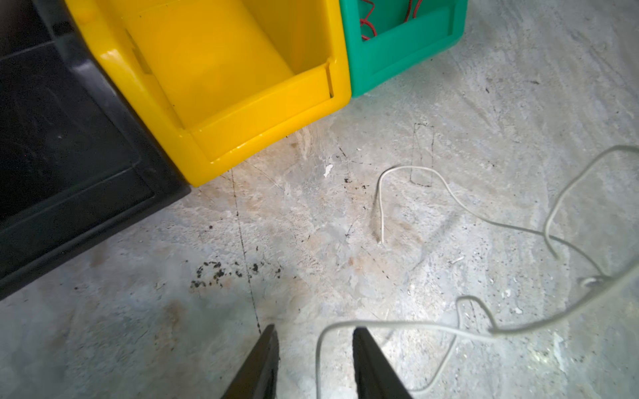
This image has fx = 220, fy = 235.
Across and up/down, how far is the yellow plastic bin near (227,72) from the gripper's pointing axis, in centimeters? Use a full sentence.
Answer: The alignment correction needed for the yellow plastic bin near (227,72) in gripper coordinates is 7 centimeters left and 10 centimeters up.
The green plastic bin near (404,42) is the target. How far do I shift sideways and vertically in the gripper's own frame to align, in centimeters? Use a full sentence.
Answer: Aligning the claw with the green plastic bin near (404,42) in the gripper frame takes 7 centimeters right and 11 centimeters up.
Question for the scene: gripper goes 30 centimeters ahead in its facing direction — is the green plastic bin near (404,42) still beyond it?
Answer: No.
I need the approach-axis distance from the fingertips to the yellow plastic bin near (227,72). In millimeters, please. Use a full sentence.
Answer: The forward offset of the yellow plastic bin near (227,72) from the gripper's fingertips along the tool axis is 149 millimeters.
